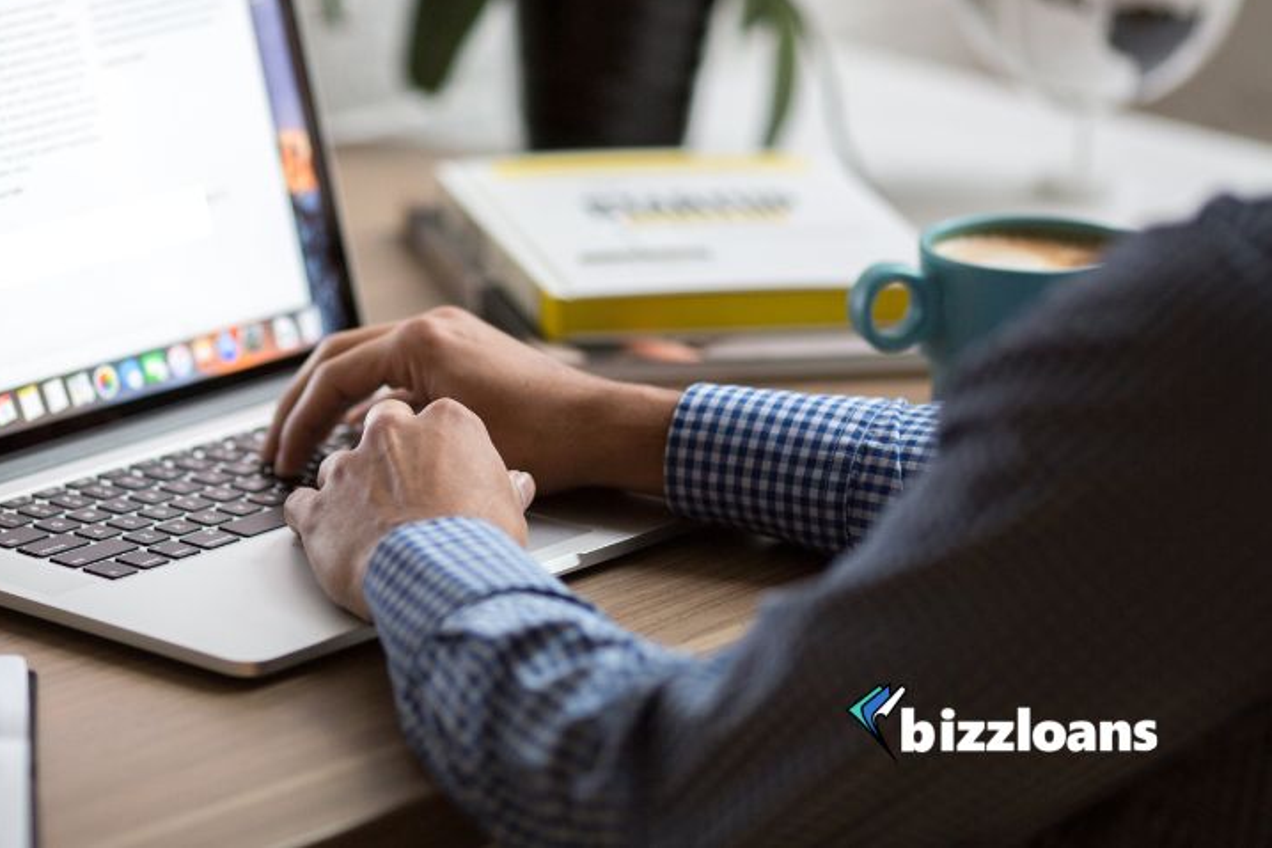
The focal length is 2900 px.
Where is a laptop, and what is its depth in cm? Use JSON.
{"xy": [50, 251], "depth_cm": 105.0}
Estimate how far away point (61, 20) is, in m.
1.060
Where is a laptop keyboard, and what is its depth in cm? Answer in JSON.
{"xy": [146, 510], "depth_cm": 100.4}
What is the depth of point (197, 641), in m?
0.912
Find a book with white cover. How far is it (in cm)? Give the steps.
Pixel: (673, 238)
Edge pixels: (460, 227), (910, 249)
Span in the image = √((910 - 460)² + (249 - 227)²) = 451 px
Real span ≈ 18.7 cm
Depth = focal length · real span / span in the image = 2900 · 18.7 / 451 = 120.2 cm
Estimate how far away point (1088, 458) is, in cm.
79.3
